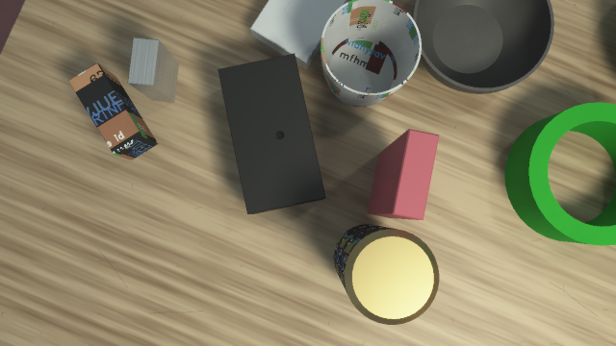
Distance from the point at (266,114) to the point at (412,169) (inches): 5
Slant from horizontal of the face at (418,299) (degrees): 0
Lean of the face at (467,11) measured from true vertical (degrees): 90
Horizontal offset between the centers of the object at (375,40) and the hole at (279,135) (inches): 3
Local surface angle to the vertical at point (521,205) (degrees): 0
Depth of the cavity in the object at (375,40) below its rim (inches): 3
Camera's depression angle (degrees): 86
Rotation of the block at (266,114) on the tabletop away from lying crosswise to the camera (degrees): 78
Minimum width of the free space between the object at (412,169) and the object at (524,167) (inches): 3
